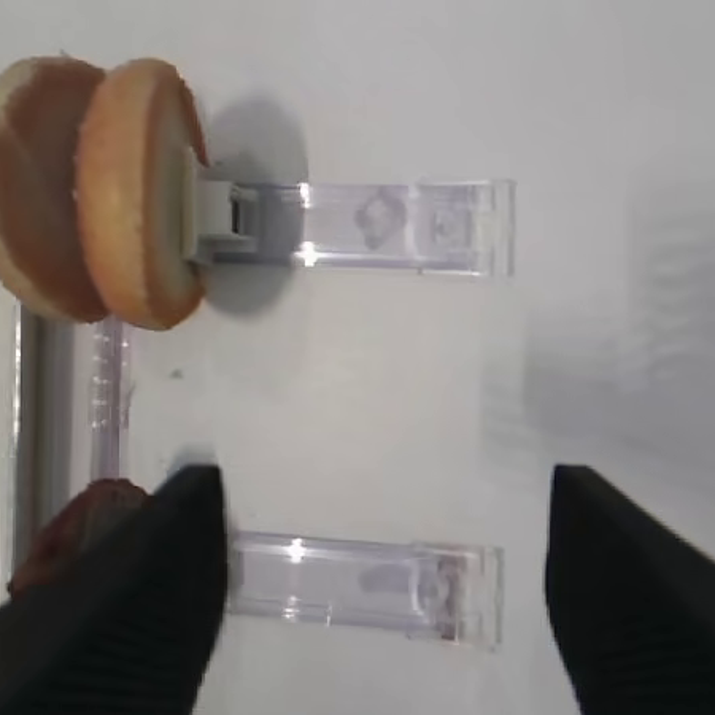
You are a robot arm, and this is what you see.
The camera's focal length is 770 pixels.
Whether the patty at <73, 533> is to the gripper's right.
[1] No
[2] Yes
[1] No
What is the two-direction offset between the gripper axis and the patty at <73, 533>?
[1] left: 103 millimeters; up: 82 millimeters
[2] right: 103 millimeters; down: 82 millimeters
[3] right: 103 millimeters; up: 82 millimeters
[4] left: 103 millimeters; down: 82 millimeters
[4] left: 103 millimeters; down: 82 millimeters
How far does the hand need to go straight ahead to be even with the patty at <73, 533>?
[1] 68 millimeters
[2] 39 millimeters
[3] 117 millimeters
[3] 117 millimeters
